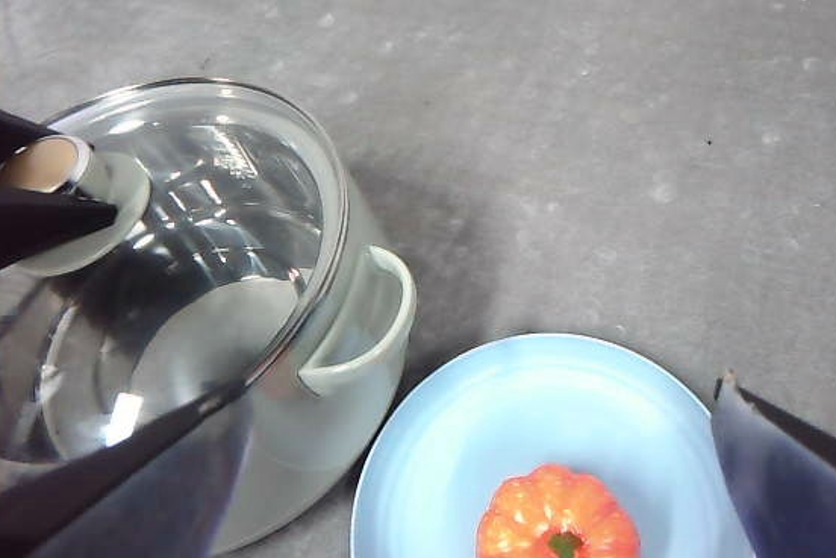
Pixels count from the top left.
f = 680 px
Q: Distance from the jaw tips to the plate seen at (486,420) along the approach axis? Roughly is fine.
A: 22 cm from the fingertips.
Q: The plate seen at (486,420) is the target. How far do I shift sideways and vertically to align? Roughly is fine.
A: Correction is 0 cm right and 15 cm down.
